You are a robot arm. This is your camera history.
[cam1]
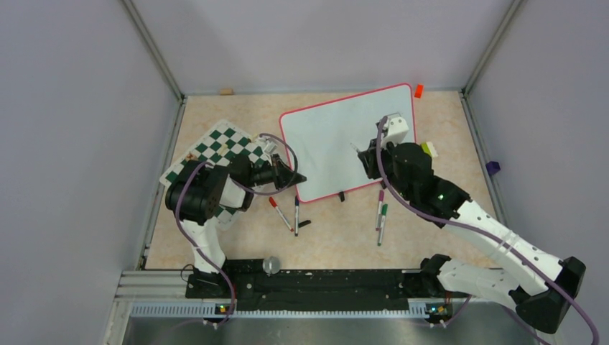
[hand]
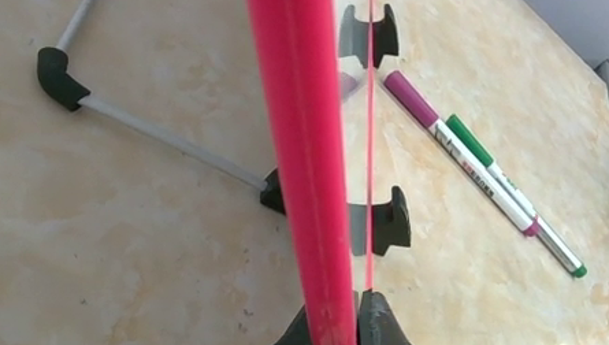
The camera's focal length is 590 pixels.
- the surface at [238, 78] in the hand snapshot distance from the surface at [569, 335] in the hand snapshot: 0.250 m
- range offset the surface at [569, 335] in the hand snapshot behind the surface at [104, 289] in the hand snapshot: 0.148 m
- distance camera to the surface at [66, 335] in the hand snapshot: 0.187 m
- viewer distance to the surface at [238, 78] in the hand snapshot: 0.305 m
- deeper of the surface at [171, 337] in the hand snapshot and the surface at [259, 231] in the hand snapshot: the surface at [259, 231] in the hand snapshot
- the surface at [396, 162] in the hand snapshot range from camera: 0.346 m
